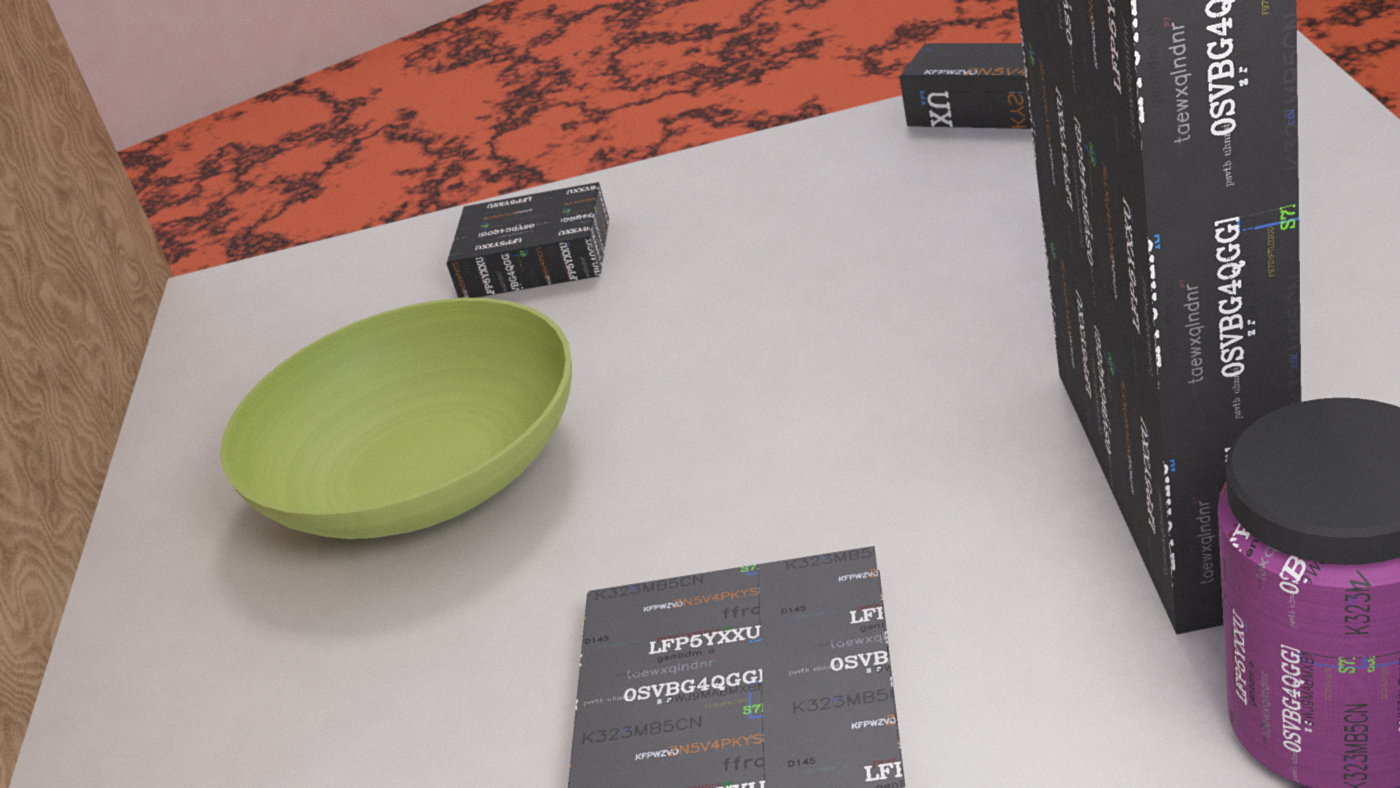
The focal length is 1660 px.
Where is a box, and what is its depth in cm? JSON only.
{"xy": [529, 241], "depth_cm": 98.7}
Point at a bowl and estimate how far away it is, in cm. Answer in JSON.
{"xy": [400, 418], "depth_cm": 90.1}
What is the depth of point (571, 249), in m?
0.980
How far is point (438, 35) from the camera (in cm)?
321.1
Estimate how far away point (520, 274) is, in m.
0.991
